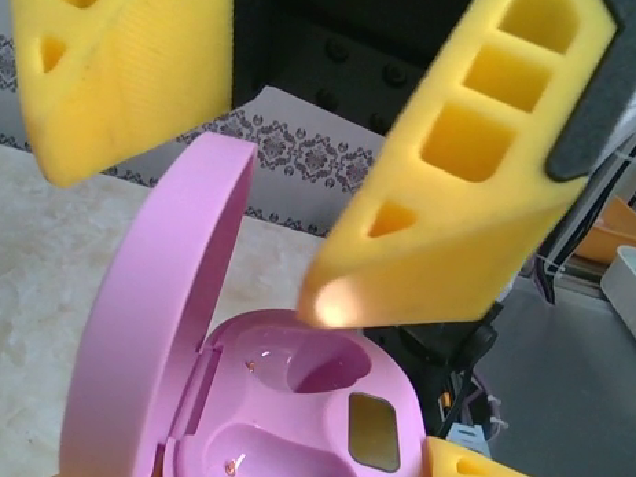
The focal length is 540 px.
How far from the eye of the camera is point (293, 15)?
13.9cm

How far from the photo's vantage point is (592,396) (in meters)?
0.624

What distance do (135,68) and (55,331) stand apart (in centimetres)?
42.1

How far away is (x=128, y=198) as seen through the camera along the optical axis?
2.150ft

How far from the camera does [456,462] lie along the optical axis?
7.8 centimetres

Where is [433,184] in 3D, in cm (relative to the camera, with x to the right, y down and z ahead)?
(1.5, -0.7, 7.3)

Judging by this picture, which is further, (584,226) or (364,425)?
(584,226)

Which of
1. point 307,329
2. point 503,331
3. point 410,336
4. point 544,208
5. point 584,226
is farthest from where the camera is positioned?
point 584,226

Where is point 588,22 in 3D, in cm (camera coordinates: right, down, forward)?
(3.9, -3.1, 8.1)

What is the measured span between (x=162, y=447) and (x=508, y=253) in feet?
0.181

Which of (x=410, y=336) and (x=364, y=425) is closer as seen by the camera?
(x=364, y=425)

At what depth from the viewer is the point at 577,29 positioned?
8.1 cm

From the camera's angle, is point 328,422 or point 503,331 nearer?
point 328,422

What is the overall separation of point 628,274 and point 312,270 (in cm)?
84.4

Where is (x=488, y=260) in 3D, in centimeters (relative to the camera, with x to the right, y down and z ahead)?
(2.4, 0.3, 7.7)

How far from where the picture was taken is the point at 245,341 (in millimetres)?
96

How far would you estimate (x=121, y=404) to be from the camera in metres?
0.058

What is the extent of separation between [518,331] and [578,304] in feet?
0.547

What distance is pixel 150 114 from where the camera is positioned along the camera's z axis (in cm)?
10.6

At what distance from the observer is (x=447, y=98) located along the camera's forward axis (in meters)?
0.077

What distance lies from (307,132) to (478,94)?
0.661 m

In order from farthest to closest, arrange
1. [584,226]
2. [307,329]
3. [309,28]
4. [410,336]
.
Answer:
1. [584,226]
2. [410,336]
3. [309,28]
4. [307,329]

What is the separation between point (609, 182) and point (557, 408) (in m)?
0.312
